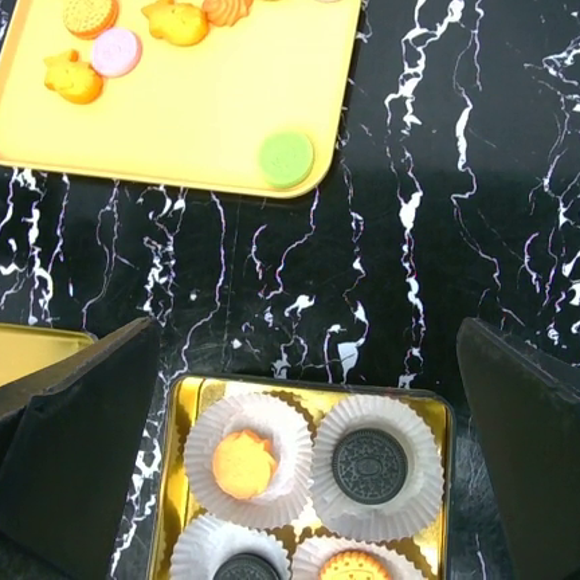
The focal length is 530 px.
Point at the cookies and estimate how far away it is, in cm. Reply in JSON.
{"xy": [180, 19], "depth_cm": 42.1}
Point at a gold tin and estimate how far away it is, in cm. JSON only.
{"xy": [180, 396], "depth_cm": 34.1}
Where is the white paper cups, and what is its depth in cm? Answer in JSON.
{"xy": [411, 426], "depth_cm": 32.0}
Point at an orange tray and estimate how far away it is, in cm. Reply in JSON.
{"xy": [215, 112], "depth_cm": 41.6}
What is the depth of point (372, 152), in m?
0.39
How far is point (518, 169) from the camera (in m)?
0.36
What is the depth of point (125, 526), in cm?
36.4
